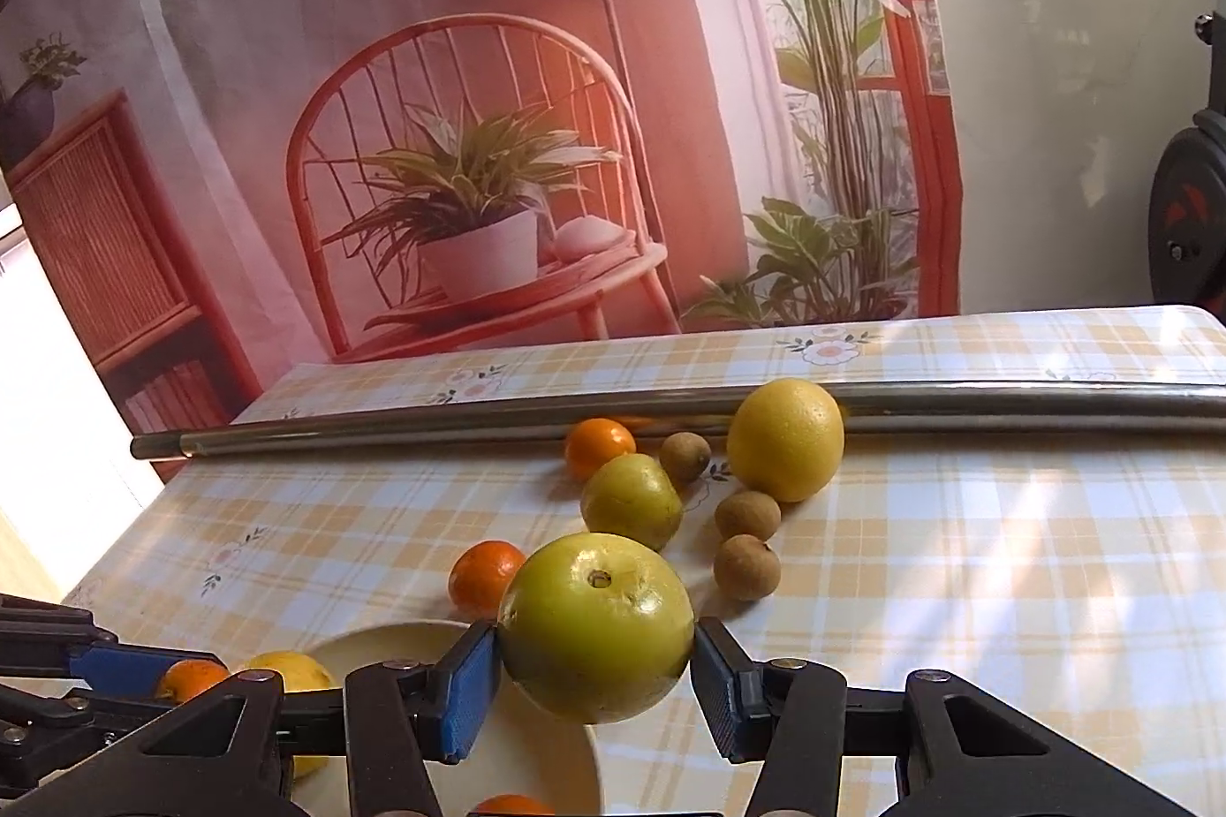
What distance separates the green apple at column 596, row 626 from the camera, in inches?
5.1 inches
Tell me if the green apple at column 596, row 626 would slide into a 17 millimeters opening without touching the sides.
No
